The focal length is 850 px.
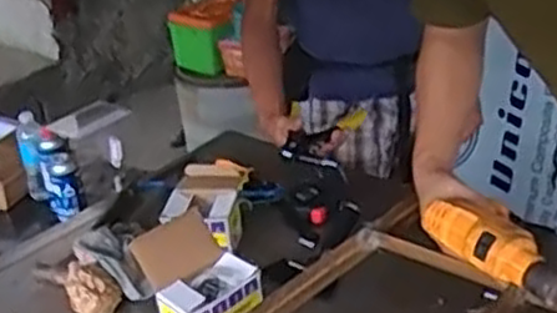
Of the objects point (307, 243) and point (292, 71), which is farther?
point (292, 71)

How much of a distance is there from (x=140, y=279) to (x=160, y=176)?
337 millimetres

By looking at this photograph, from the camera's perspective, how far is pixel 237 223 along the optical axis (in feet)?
4.736

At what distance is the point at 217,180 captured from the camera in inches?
57.91

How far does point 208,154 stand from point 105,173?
261 mm

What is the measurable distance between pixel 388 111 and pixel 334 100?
113mm

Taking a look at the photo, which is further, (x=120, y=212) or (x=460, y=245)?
(x=120, y=212)

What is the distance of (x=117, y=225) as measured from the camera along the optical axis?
1.451 m

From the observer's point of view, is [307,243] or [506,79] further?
[506,79]

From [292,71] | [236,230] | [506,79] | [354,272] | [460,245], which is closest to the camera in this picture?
[460,245]

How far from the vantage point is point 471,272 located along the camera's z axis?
50.35 inches

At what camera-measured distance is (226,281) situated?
1.201m

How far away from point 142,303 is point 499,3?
67.7cm

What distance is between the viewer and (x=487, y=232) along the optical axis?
105.6 cm

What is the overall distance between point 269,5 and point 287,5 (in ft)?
0.117

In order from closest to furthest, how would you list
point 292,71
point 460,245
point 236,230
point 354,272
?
point 460,245, point 354,272, point 236,230, point 292,71

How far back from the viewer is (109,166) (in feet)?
6.213

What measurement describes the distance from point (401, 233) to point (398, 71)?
562 mm

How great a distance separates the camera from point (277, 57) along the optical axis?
1761mm

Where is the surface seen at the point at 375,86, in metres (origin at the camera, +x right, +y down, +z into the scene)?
(0.197, -0.144, 1.779)

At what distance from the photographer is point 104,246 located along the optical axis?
1378 mm

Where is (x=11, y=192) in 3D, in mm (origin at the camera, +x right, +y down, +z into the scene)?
(-647, 89, 2022)

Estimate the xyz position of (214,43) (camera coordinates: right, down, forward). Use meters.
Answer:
(-0.221, -0.393, 2.942)
